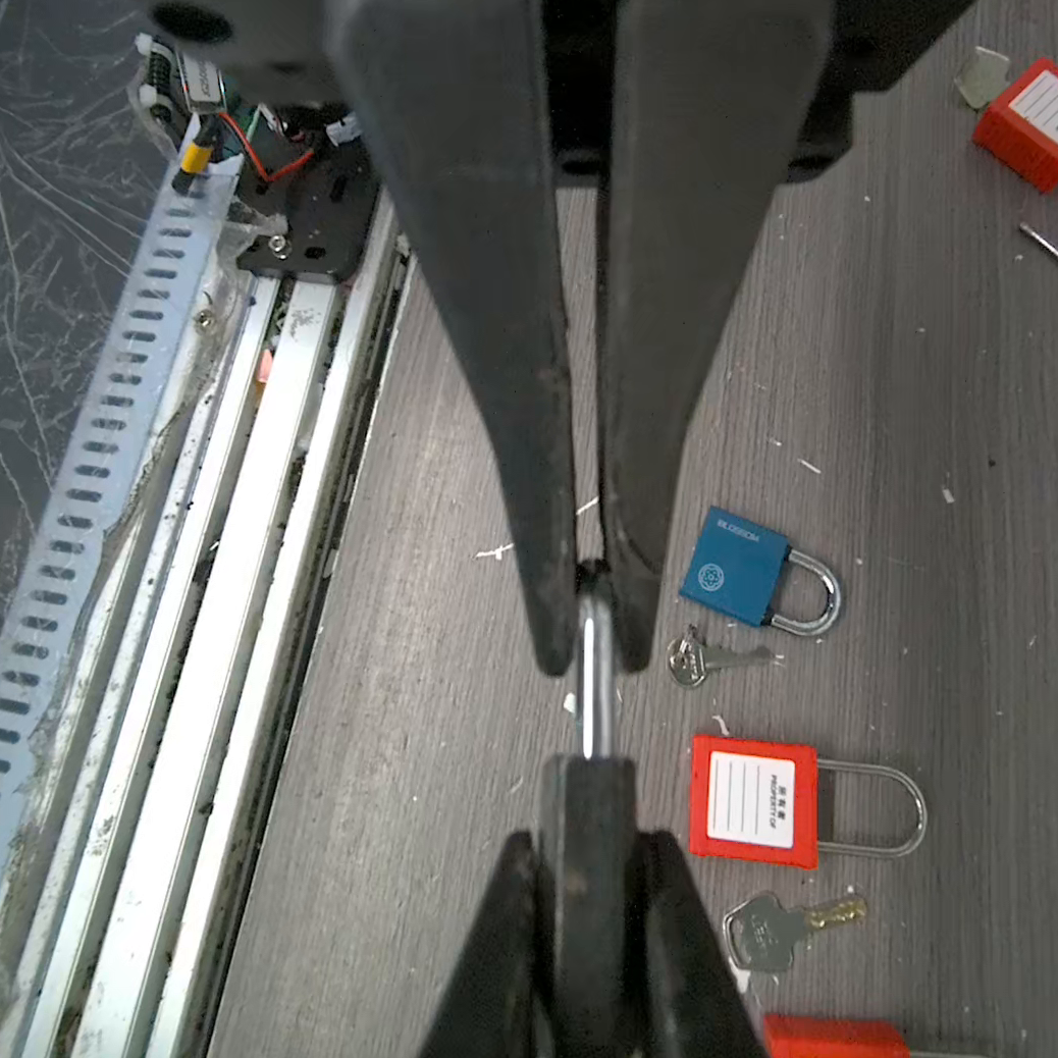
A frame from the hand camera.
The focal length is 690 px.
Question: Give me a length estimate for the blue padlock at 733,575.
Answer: 6.3 centimeters

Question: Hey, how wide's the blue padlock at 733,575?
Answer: 3.6 centimeters

